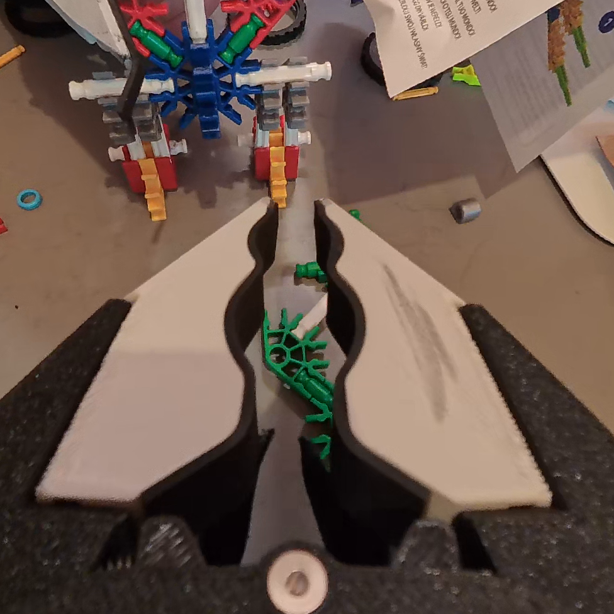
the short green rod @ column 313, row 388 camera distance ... 18 cm.
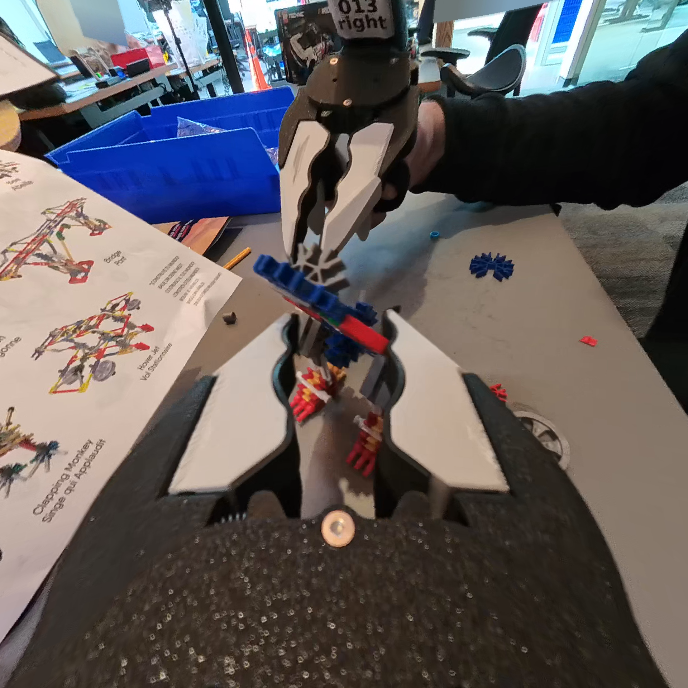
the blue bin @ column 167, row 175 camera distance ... 37 cm.
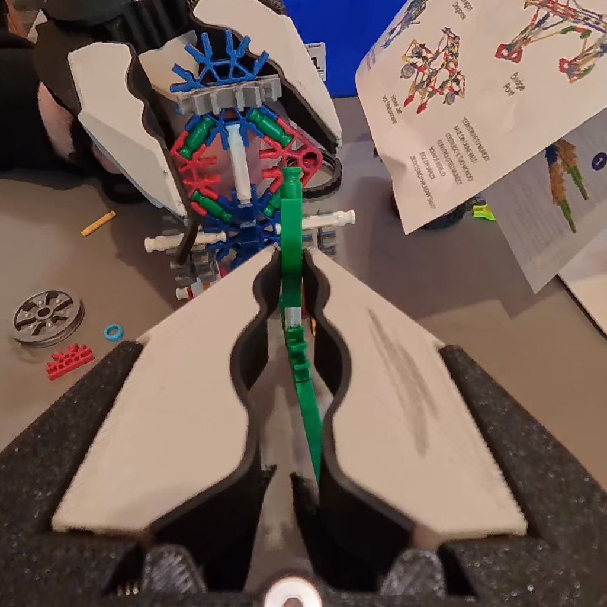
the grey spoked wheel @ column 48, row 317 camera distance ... 25 cm.
